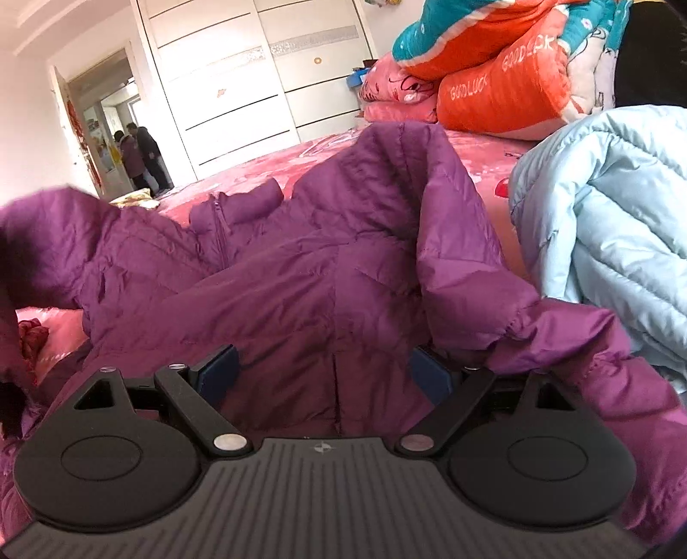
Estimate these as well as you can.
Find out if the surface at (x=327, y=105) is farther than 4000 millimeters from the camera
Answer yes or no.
no
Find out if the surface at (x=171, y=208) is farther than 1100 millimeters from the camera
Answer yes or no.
no
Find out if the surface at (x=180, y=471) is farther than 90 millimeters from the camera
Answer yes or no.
no
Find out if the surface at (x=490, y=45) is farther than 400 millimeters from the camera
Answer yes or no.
yes
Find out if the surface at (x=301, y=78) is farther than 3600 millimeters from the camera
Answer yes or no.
no
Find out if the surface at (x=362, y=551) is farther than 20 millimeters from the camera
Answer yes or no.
yes
